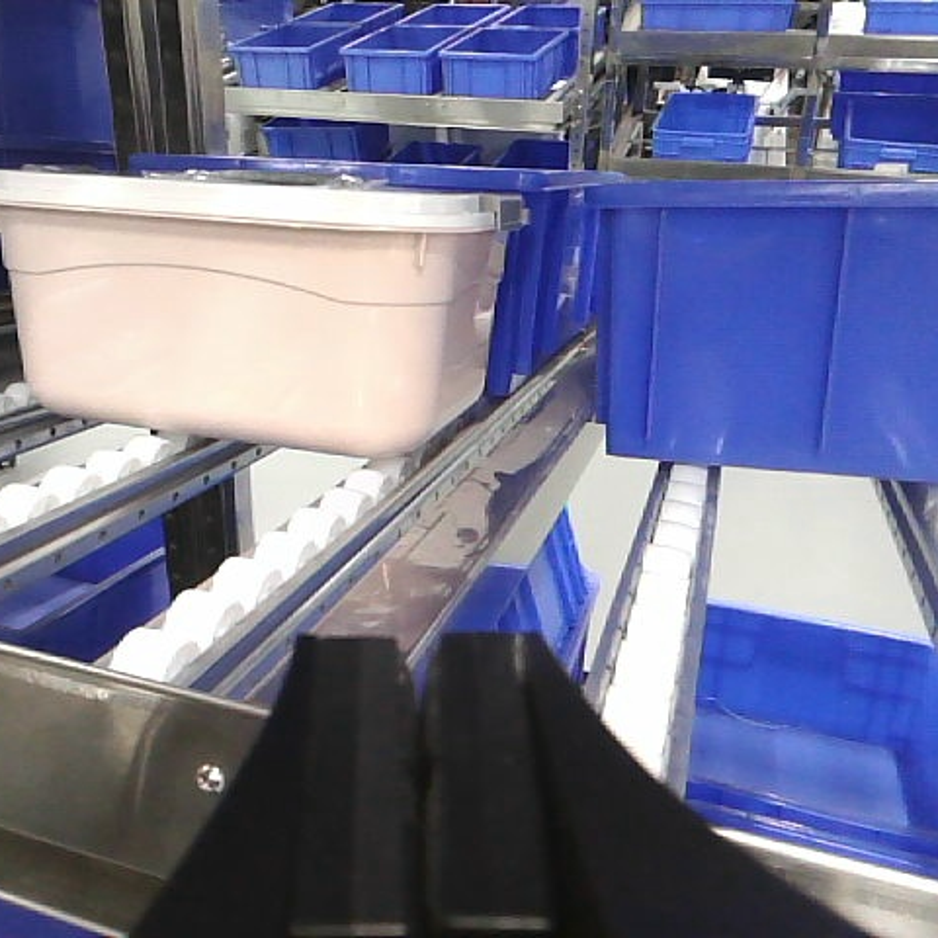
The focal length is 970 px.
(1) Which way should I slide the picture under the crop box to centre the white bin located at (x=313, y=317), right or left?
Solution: right
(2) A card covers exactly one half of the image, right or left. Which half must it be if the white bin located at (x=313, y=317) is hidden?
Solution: left
